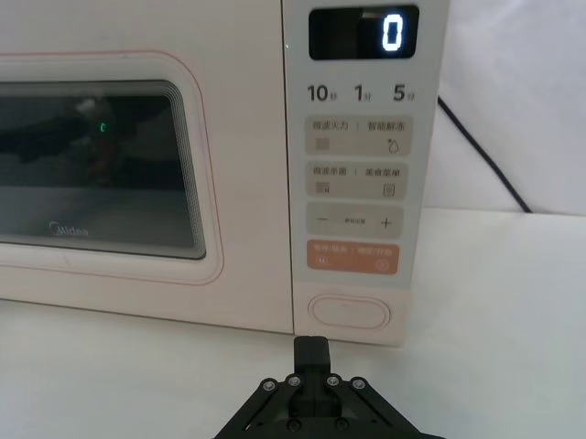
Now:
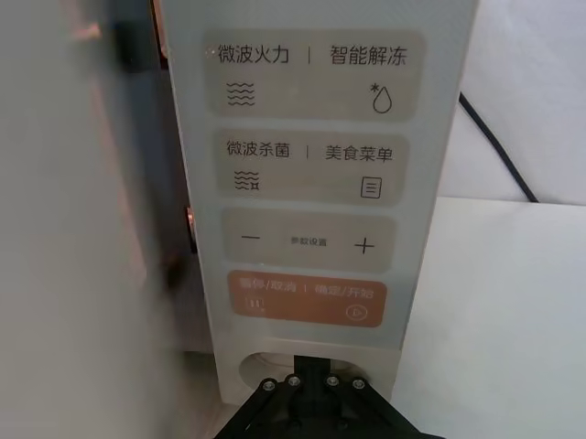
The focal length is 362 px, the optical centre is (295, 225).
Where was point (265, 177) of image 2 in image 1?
[333, 185]
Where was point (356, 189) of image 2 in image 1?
[381, 191]
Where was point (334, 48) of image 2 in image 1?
[370, 122]
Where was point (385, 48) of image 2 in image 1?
[394, 123]
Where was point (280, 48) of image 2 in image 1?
[343, 123]
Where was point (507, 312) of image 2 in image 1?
[495, 289]
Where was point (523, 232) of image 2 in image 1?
[515, 235]
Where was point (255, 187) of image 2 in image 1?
[327, 191]
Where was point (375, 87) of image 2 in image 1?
[390, 140]
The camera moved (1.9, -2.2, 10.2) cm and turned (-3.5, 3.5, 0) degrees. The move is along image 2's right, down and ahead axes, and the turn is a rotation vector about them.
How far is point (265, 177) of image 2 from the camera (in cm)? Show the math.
Same point in image 1: (333, 185)
Lens distortion: small
Corrected for the turn = (333, 185) rotated by (3.5, -3.5, 0) degrees = (311, 163)
Disparity in x = 311 − 265 = 46 px
Pixels from centre = 311 − 295 = 16 px
Depth = (focal length × move right − pixels from centre × move ahead) / disparity = (362 × 1.9 − 16 × 10.2) / 46 = (687.8 − 163.2) / 46 = 524.6 / 46 = 11.4 cm
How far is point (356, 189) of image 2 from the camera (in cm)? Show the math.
Same point in image 1: (381, 191)
Lens distortion: small
Corrected for the turn = (381, 191) rotated by (3.5, -3.5, 0) degrees = (358, 169)
Disparity in y = 169 − 189 = -20 px
Pixels from centre = 169 − 225 = -56 px
Depth = (focal length × move down − pixels from centre × move ahead) / disparity = (362 × (-2.2) − (-56) × 10.2) / (-20) = (-796.4 − (-571.2)) / (-20) = -225.2 / (-20) = 11.3 cm
